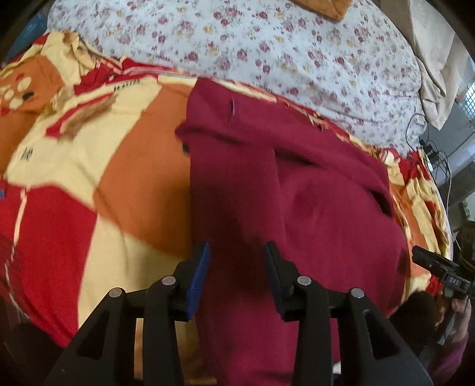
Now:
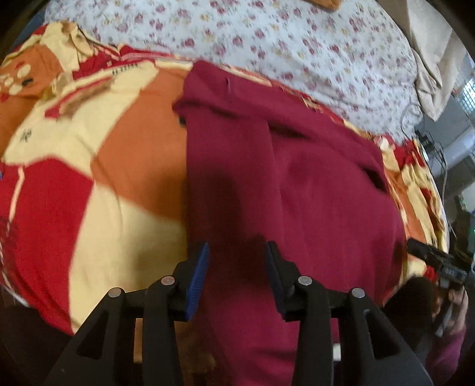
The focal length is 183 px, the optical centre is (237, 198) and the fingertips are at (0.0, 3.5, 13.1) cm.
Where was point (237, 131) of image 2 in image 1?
[242, 161]
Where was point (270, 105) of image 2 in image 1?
[276, 129]
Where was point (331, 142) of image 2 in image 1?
[337, 165]
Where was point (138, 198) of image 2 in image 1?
[142, 232]
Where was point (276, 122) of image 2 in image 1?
[282, 148]
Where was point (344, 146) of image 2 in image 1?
[350, 168]
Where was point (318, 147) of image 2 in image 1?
[324, 172]
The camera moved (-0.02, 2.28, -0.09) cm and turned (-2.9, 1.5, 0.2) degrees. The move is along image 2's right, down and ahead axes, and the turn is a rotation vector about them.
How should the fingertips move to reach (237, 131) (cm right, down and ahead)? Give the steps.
Same point in image 1: (242, 161)
Lens distortion: too large to triangulate
Depth ≈ 18.4 cm
Right of the camera ≈ 0.0 cm
Down from the camera ≈ -7.1 cm
Offset = (right, down, depth) - fingertips = (0.0, -7.1, 18.4) - (0.0, 3.5, 13.1) = (0.0, -10.6, 5.3) cm
Between the fingers? no
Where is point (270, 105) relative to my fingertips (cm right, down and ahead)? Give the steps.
Same point in image 1: (276, 129)
Lens distortion: too large to triangulate
Depth ≈ 21.6 cm
Right of the camera ≈ 4.4 cm
Down from the camera ≈ -12.4 cm
Offset = (right, down, depth) - fingertips = (4.4, -12.4, 21.6) - (0.0, 3.5, 13.1) = (4.4, -15.9, 8.5) cm
Between the fingers? no
